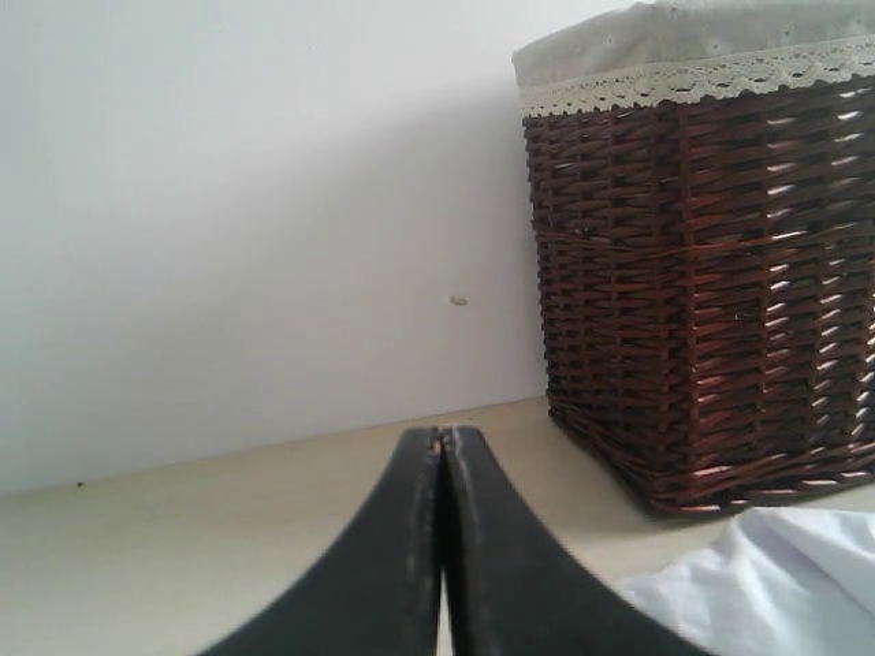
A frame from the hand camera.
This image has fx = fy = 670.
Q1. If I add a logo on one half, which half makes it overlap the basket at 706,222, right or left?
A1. Right.

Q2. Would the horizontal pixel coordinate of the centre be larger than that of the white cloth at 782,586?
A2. No.

